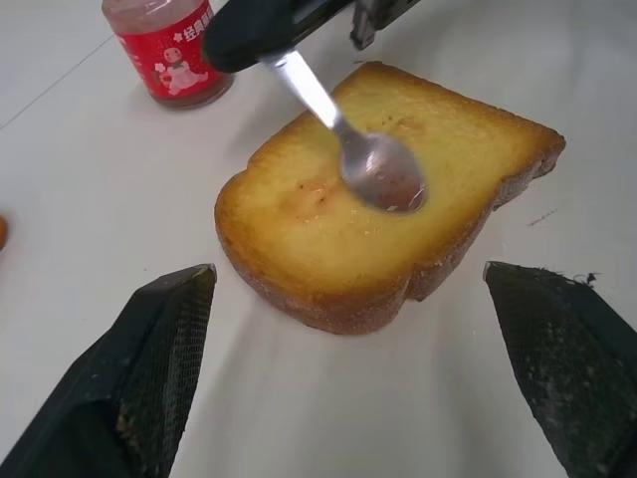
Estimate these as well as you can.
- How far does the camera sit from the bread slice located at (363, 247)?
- roughly 144 mm
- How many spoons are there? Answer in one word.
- One
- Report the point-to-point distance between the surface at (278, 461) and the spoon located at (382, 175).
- roughly 109 mm
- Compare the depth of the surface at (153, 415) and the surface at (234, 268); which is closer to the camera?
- the surface at (153, 415)
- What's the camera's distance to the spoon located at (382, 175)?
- roughly 154 mm
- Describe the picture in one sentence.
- A metal spoon is held by a black gripper over a thick slice of toasted bread on a white surface, with a red-labelled jar behind it and two dark gripper fingers in the foreground.
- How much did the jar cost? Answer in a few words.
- Can't tell from the photo.
